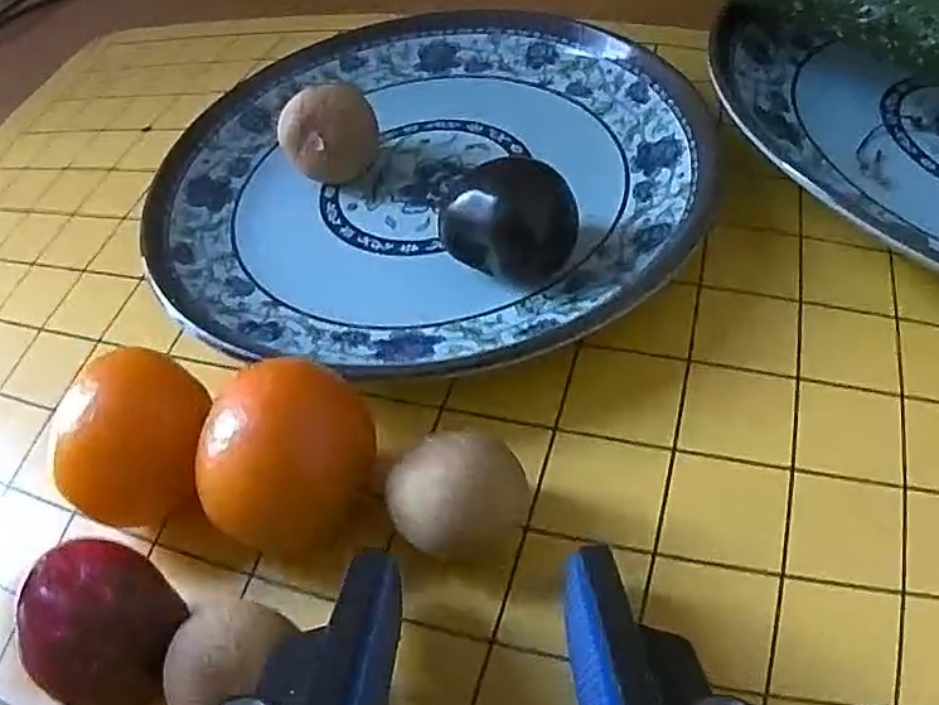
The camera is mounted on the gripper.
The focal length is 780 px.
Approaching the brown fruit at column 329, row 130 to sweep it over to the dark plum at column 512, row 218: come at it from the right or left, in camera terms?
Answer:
Left.
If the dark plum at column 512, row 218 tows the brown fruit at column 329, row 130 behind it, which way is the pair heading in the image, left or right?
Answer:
Right.
